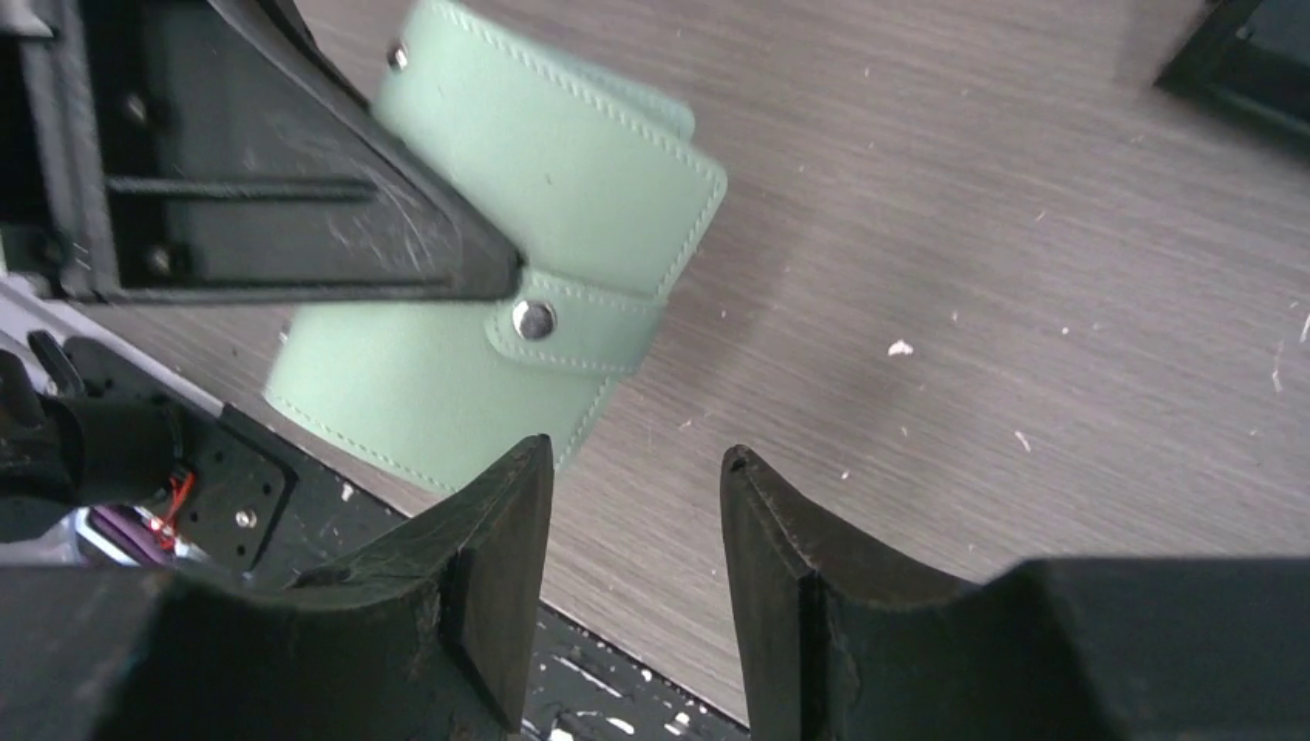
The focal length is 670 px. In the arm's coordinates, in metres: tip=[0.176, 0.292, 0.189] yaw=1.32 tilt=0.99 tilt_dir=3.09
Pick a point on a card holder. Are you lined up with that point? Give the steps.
Card holder: pixel (595, 178)
Where the gripper would land if lowered straight down: (745, 446)
Offset right in the image ≈ -0.007 m
Offset up in the image ≈ 0.063 m
Image right, in the arm's axes = (cos(yaw), sin(yaw)) = (cos(1.32), sin(1.32)) = (0.248, 0.969)
Image up, in the arm's axes = (-sin(yaw), cos(yaw)) = (-0.969, 0.248)
Move = offset right × image right + offset up × image up = -0.007 × (0.248, 0.969) + 0.063 × (-0.969, 0.248) = (-0.063, 0.009) m
New position = tip + move = (0.176, 0.292) + (-0.063, 0.009) = (0.113, 0.301) m
Distance to move = √((-0.063)² + 0.009²) = 0.064 m
Lined up (within 0.02 m)? 0.064 ≥ 0.02, so no
